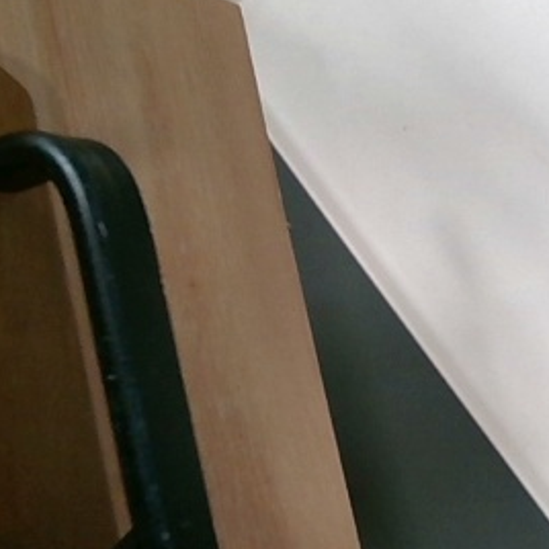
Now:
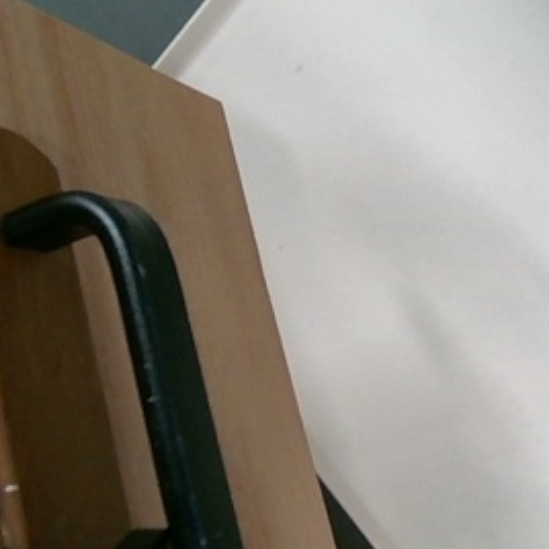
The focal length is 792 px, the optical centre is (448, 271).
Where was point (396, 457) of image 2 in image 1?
[525, 359]
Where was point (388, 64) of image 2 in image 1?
out of view
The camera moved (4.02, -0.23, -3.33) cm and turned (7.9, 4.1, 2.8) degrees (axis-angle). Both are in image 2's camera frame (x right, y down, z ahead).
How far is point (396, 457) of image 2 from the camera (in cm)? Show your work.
In image 1: (525, 359)
Lens distortion: small
Corrected for the turn = (525, 359) rotated by (-7.9, -4.1, -2.8) degrees = (476, 469)
Disparity in x = 476 - 396 = 80 px
Pixels from centre = 476 - 448 = 28 px
Depth = (focal length * move right - pixels from centre * move ahead) / disparity = (792 * 4.02 - 28 * (-3.33)) / 80 = (3183.84 - (-93.24)) / 80 = 3277.08 / 80 = 41.0 cm
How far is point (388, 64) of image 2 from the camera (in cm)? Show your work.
In image 1: out of view, so can't triangulate
Estimated depth: about 42.5 cm
